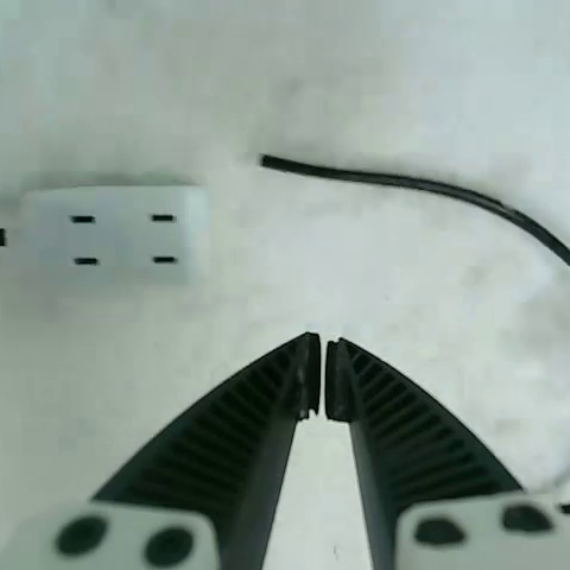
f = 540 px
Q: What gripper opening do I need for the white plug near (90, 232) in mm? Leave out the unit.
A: 32
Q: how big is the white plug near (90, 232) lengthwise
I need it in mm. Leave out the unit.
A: 62
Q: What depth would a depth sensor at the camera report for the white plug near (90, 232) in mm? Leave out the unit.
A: 182
